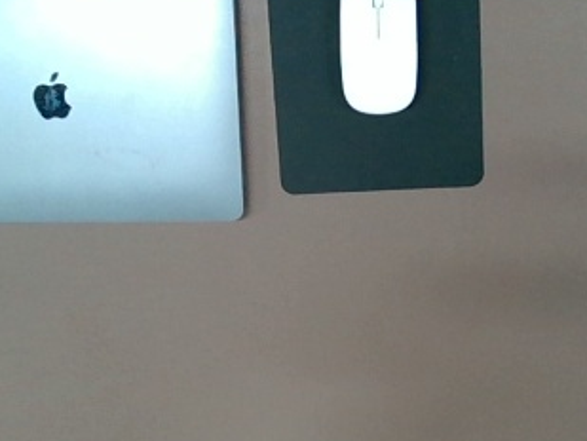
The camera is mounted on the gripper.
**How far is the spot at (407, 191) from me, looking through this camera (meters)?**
0.595 meters

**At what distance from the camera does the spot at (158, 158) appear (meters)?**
0.609 meters

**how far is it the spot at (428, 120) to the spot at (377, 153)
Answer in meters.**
0.048 meters

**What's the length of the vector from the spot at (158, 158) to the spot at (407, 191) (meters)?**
0.204 meters

